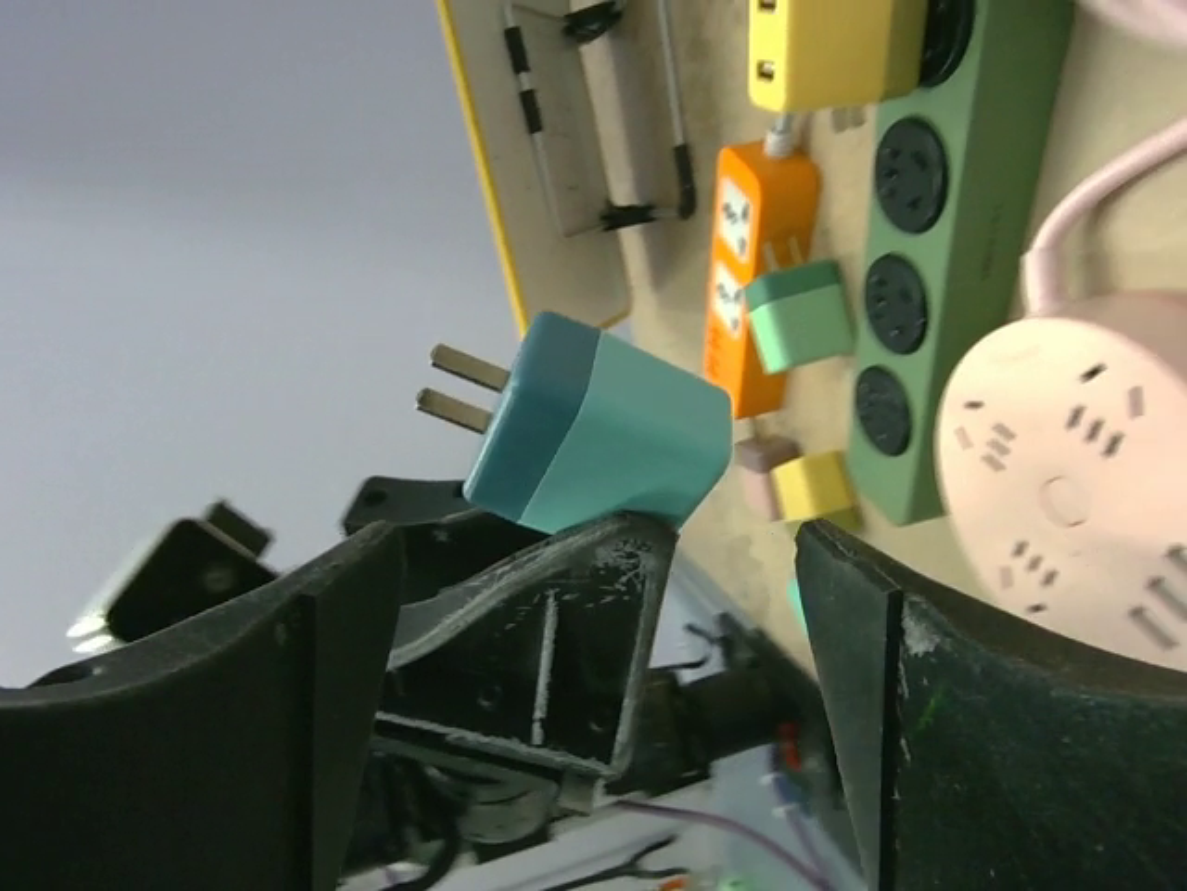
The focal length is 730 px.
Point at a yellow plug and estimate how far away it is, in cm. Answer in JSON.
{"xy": [822, 54], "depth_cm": 20.2}
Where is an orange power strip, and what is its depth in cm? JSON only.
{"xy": [768, 195], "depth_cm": 33.8}
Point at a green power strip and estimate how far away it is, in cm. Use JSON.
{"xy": [957, 162], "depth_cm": 21.4}
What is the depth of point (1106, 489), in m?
0.191
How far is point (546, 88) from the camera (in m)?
0.497
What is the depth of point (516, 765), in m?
0.197
